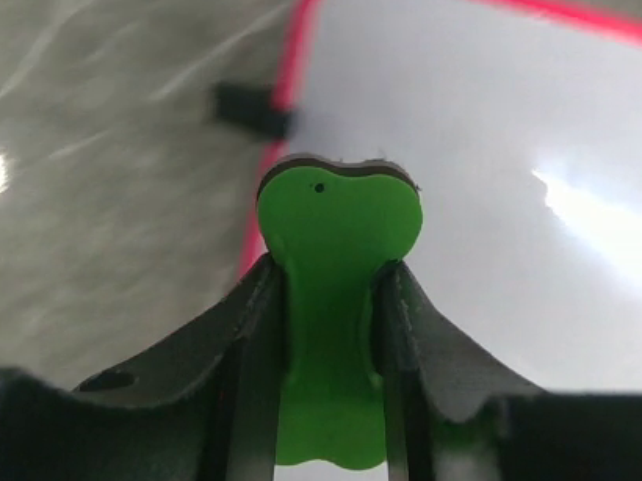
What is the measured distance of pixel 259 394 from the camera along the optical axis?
0.098m

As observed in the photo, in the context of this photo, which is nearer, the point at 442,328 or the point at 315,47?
the point at 442,328

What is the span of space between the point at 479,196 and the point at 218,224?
0.119 m

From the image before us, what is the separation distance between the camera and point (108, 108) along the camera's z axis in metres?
0.245

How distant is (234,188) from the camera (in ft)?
0.910

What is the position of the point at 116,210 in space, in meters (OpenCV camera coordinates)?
(-0.086, -0.013, 0.263)

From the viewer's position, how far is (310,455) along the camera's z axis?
149 mm

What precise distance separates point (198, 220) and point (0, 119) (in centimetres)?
8.7

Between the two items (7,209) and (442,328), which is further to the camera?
(7,209)

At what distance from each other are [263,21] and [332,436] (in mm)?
173

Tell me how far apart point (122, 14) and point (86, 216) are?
8.4 centimetres

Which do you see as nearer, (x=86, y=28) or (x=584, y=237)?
(x=86, y=28)

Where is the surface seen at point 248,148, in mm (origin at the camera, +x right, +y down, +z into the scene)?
(-32, -41, 272)

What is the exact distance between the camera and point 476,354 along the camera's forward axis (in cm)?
8.9

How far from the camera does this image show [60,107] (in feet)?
0.782

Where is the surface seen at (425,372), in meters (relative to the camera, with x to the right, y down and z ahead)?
(0.014, 0.017, 0.082)

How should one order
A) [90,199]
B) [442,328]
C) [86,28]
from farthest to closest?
[90,199], [86,28], [442,328]

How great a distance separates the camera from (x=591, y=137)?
25.6 cm

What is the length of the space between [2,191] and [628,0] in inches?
12.43

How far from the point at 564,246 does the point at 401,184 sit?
17.0cm

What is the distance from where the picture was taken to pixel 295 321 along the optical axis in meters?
0.139

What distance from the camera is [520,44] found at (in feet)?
0.820

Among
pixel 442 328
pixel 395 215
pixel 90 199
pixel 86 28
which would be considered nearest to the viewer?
pixel 442 328
